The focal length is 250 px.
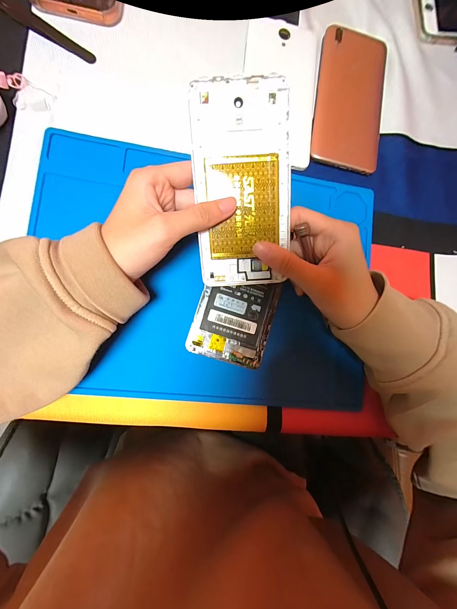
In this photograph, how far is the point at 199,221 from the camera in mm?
177

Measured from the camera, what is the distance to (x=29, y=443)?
374 mm

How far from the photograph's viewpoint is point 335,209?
260 millimetres

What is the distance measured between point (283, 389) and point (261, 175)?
18.6 centimetres

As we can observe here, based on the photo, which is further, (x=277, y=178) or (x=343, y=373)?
(x=343, y=373)

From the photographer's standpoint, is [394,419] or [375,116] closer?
[394,419]

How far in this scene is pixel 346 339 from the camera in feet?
0.705

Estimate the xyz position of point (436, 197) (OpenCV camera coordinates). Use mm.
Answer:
(235, -121, 284)

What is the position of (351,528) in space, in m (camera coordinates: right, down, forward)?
(0.213, 0.388, 0.435)

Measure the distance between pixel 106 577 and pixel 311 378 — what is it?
20.9 centimetres

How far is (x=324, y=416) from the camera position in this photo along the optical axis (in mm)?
243

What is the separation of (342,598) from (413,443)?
141 millimetres

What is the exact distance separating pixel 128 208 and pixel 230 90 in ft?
0.355

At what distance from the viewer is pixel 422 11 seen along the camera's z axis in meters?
0.288

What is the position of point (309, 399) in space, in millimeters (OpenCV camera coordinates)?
(78, 92, 243)

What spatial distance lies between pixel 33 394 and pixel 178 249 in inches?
6.16

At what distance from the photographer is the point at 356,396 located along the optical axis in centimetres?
24.7

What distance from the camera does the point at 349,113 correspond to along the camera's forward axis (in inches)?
10.40

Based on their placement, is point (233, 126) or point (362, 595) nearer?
point (233, 126)

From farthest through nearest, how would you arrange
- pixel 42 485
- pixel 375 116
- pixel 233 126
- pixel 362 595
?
pixel 42 485 > pixel 375 116 > pixel 362 595 > pixel 233 126

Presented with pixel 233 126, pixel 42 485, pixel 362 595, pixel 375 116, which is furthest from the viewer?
pixel 42 485

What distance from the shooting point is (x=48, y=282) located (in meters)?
0.154

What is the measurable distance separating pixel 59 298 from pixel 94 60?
0.242m
